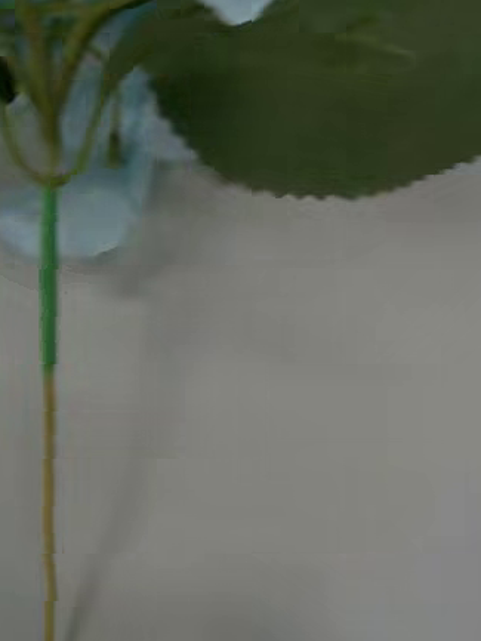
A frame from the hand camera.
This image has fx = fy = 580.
Question: please estimate depth for the point at (x=351, y=14)
a: 418 millimetres b: 704 millimetres c: 248 millimetres d: 147 millimetres
Answer: d

Question: The stem located at (x=48, y=512) to the point at (x=351, y=14), how far?
a: 169 millimetres b: 80 millimetres c: 116 millimetres
Answer: a

Question: Need depth of the point at (x=342, y=129) from the camera.
a: 366 millimetres b: 156 millimetres c: 239 millimetres
Answer: b

Question: Measure how far the point at (x=290, y=270) and the point at (x=409, y=215) are from each other.
a: 8 millimetres b: 21 millimetres c: 13 millimetres d: 34 millimetres
Answer: d

Question: How far into the scene is the point at (x=67, y=354), counting from the camera?
a: 287 millimetres b: 118 millimetres c: 184 millimetres
Answer: c

Question: The stem located at (x=48, y=512) is how far from the camera?
a: 356 millimetres b: 185 millimetres
Answer: b

Question: Estimate depth: the point at (x=409, y=215).
a: 157 millimetres b: 661 millimetres c: 1354 millimetres d: 322 millimetres
Answer: a

Question: Estimate the camera's range to the point at (x=290, y=270).
a: 319 millimetres b: 166 millimetres
Answer: b

